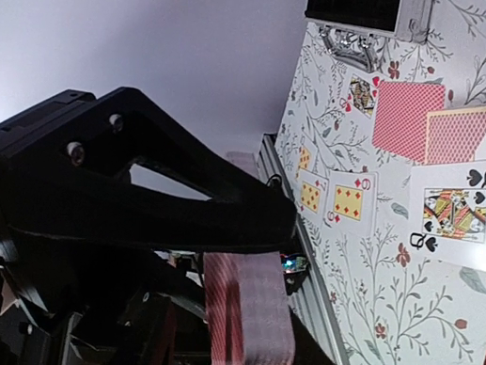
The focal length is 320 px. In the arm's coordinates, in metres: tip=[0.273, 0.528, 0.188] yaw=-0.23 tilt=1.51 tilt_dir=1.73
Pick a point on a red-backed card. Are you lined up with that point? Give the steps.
Red-backed card: pixel (405, 103)
Where the gripper would land if lowered vertically: (216, 311)
Error right in the image ≈ -0.022 m (measured in the arm's xy plane; from this camera angle, the point appears right of the landing spot)
Error up in the image ≈ 0.162 m
Image right, in the arm's axes = (cos(yaw), sin(yaw)) = (cos(-0.23), sin(-0.23)) = (0.974, -0.228)
Image up, in the arm's axes = (-sin(yaw), cos(yaw)) = (0.228, 0.974)
Move = error right * image right + error up * image up = -0.022 * (0.974, -0.228) + 0.162 * (0.228, 0.974) = (0.016, 0.163) m
Target = tip + move = (0.273, 0.528) + (0.016, 0.163) = (0.289, 0.691) m
Distance to move = sqrt(0.016^2 + 0.163^2) = 0.164 m
Lined up (within 0.02 m)? 0.164 >= 0.02, so no
